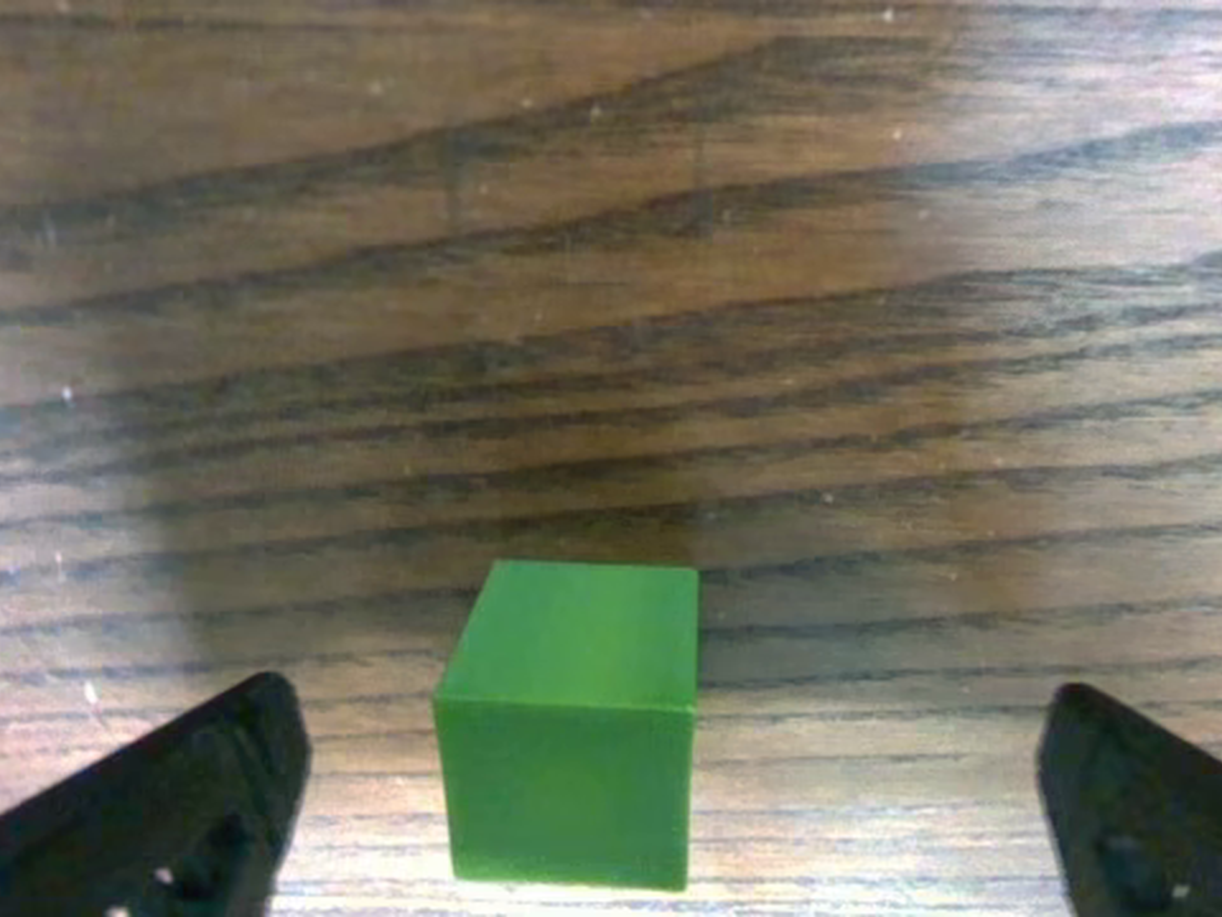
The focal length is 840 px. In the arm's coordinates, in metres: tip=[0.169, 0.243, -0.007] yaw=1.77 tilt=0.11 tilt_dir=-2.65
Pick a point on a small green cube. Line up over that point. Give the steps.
Small green cube: at (574, 727)
Spot straight below the gripper: (671, 722)
Gap right in the picture ~ -0.009 m
Gap up in the picture ~ 0.012 m
Picture right, in the arm's axes = (cos(yaw), sin(yaw)) = (cos(1.77), sin(1.77)) = (-0.198, 0.980)
Picture up, in the arm's axes = (-sin(yaw), cos(yaw)) = (-0.980, -0.198)
Move = gap right * picture right + gap up * picture up = -0.009 * (-0.198, 0.980) + 0.012 * (-0.980, -0.198) = (-0.010, -0.011) m
Goal = tip + move = (0.169, 0.243) + (-0.010, -0.011) = (0.159, 0.232) m
Length of the move = sqrt((-0.010)**2 + (-0.011)**2) = 0.015 m
Already lined up (within 0.02 m)? 0.015 < 0.02, so yes
